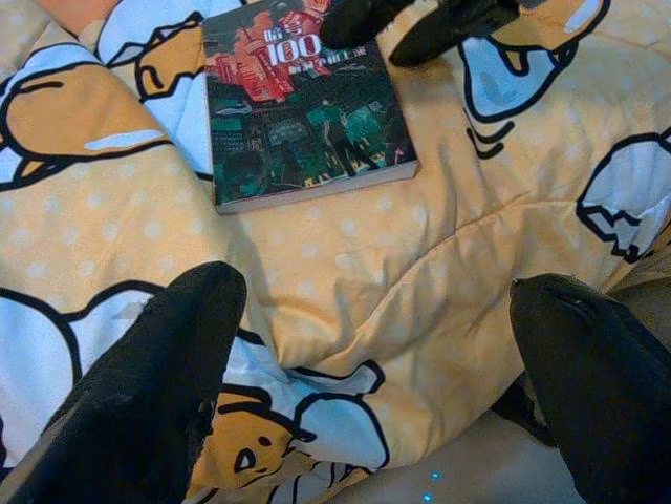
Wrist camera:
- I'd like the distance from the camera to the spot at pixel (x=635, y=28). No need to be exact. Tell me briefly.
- Somewhere near 349 mm.
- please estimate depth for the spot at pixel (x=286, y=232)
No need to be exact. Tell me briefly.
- Maybe 284 mm.
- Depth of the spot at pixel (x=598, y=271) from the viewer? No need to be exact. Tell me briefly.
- Close to 345 mm.
